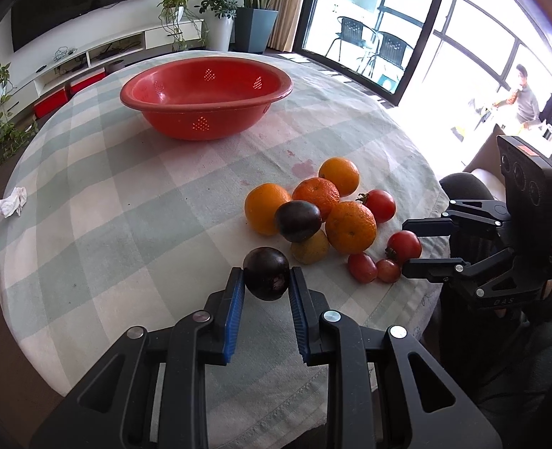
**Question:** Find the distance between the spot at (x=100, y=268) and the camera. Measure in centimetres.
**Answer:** 12.5cm

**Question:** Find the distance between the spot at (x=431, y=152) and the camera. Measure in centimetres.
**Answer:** 138.9cm

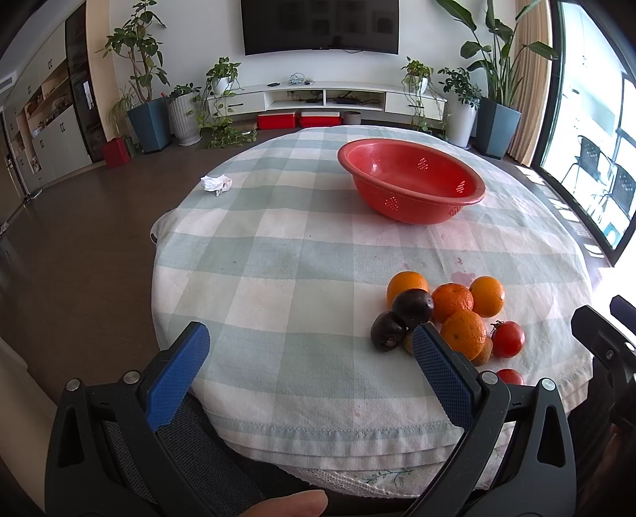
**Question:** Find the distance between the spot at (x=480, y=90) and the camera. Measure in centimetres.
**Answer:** 134.9cm

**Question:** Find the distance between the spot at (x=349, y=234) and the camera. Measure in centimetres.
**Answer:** 27.1cm

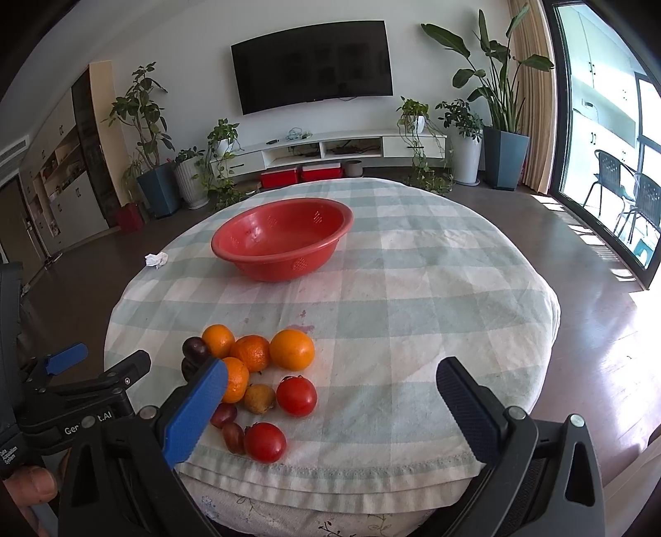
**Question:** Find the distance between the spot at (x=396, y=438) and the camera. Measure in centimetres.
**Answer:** 16.4cm

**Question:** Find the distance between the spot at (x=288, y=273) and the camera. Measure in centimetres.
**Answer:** 29.3cm

